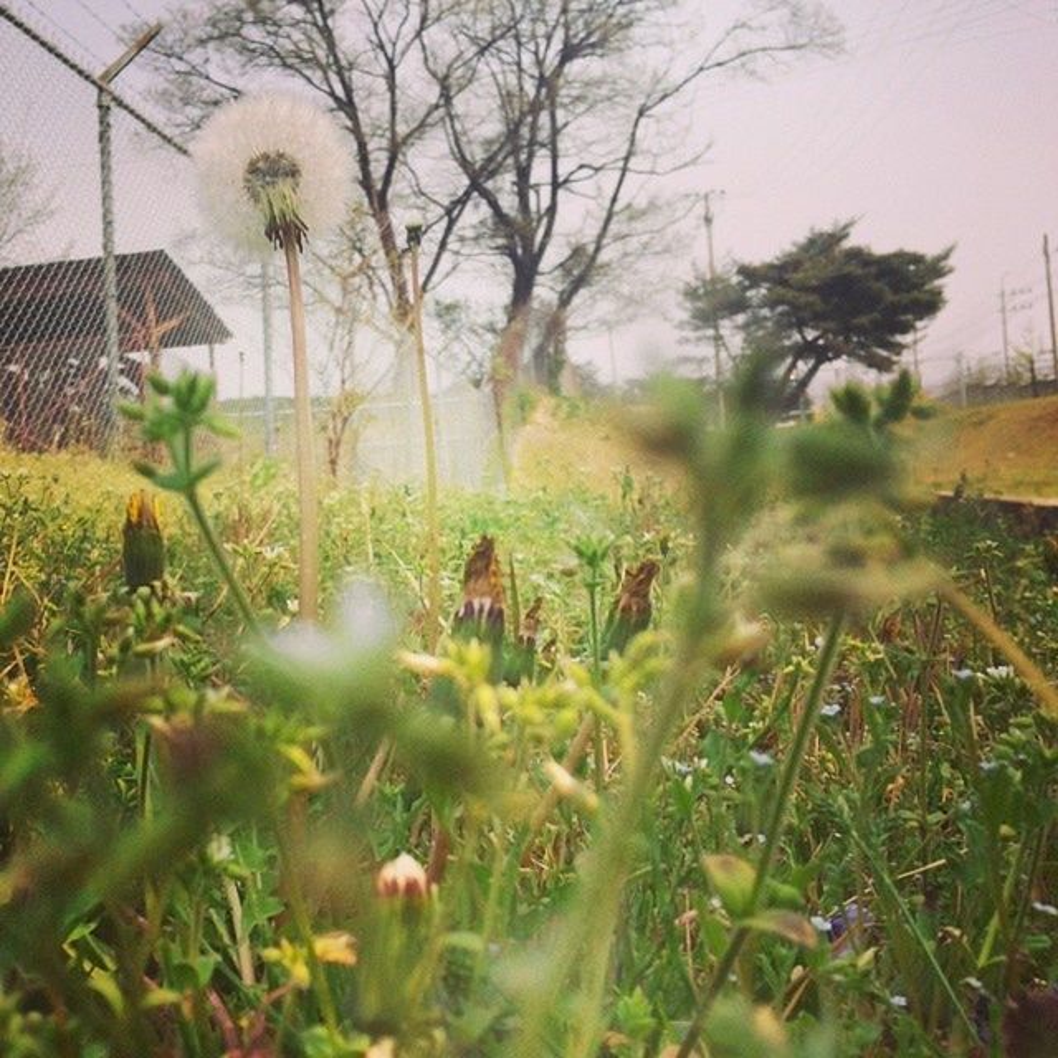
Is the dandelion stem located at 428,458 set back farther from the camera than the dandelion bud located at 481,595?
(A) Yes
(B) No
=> A
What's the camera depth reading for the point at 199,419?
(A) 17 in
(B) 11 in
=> B
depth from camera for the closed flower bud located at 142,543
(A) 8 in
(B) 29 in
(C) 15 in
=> C
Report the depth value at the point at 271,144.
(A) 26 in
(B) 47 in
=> A
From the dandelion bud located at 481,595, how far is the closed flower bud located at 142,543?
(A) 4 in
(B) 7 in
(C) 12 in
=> A
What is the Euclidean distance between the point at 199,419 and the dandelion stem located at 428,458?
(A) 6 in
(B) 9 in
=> B
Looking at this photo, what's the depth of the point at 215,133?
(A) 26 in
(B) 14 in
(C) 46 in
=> A
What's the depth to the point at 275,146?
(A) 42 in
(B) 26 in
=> B
